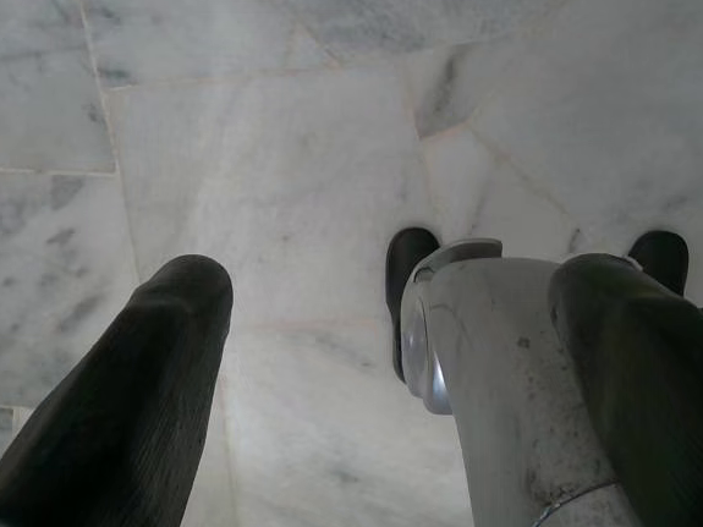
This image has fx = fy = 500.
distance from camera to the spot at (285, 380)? 60.5 centimetres.
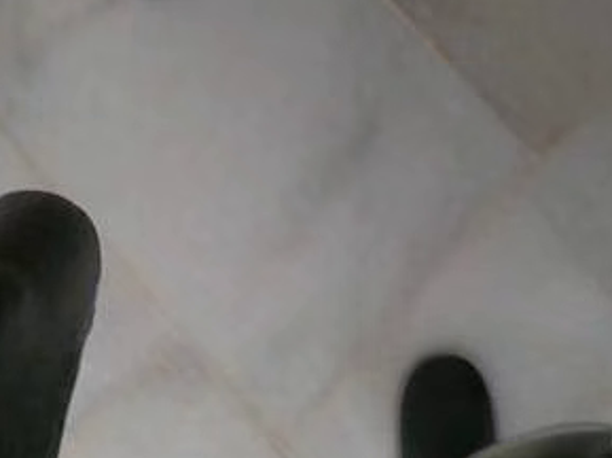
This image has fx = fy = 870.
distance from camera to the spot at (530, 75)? 55.7 centimetres.
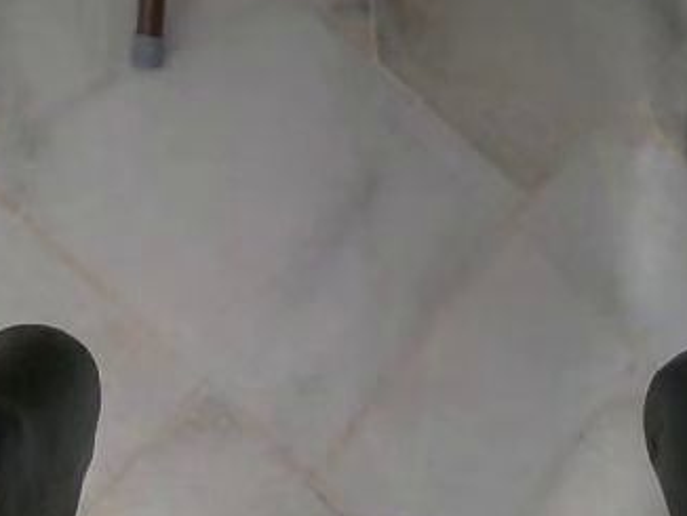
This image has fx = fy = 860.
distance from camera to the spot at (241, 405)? 55.9 centimetres.
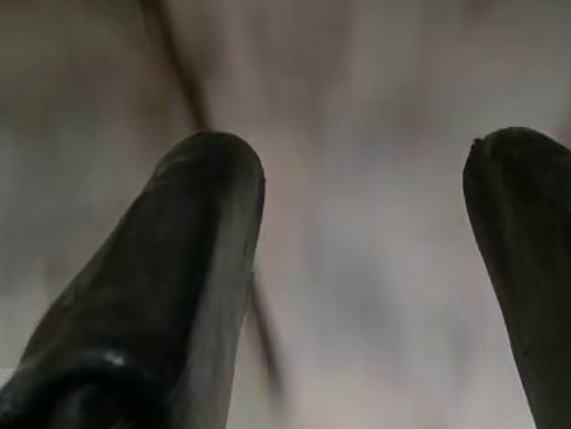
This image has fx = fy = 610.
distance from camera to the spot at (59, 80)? 89.5 centimetres.
